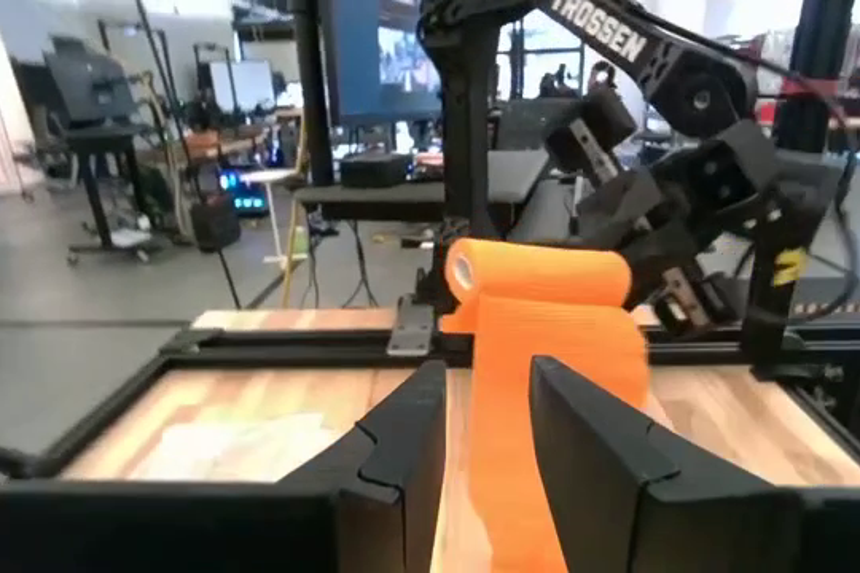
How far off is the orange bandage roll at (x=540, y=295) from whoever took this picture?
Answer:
28.3 cm
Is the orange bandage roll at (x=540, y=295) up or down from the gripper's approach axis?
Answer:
down
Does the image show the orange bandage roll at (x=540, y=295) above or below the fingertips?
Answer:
above
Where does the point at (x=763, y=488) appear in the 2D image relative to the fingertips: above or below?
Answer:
below
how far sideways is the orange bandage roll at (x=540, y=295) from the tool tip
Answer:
4.0 cm to the right
